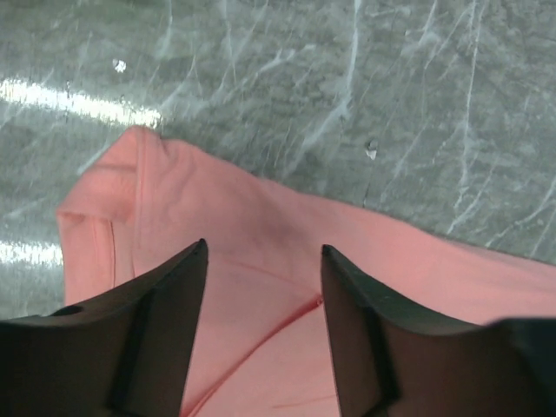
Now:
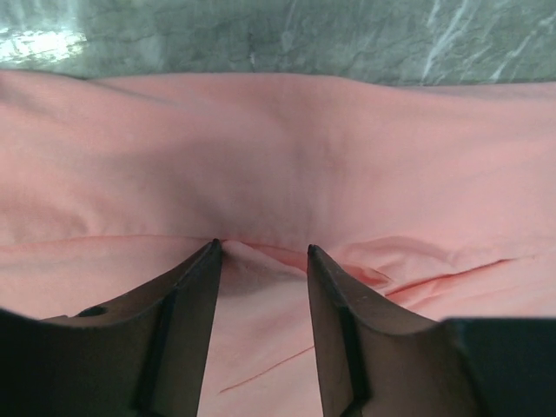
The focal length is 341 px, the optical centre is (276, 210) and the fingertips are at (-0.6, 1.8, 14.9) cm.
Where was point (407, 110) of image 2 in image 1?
[436, 250]
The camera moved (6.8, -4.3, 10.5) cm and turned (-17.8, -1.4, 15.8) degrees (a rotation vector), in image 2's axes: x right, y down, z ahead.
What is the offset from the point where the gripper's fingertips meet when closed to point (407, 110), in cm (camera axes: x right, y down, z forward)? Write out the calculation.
In image 1: (436, 250)
Lens distortion: small
Without the rotation = (436, 250) rotated by (17.8, 1.4, -15.8) degrees = (442, 95)
Disparity in x = 442 − 407 = 35 px
Pixels from centre = 442 − 276 = 166 px
Depth = (focal length × move right − pixels from centre × move ahead) / disparity = (341 × 6.8 − 166 × 10.5) / 35 = (2318.8 − 1743) / 35 = 575.8 / 35 = 16.5 cm
Right of the camera = (x − centre x) × depth / focal length = (407 − 276) × 16.5 / 341 = 6.3 cm
Down from the camera = (y − centre y) × depth / focal length = (110 − 210) × 16.5 / 341 = -4.8 cm
From the fingertips = (right, down, depth) − fingertips = (6.3, -4.8, 16.5) − (-0.6, 1.8, 14.9) = (6.9, -6.6, 1.6) cm
Would closing now pinch that exact spot? no
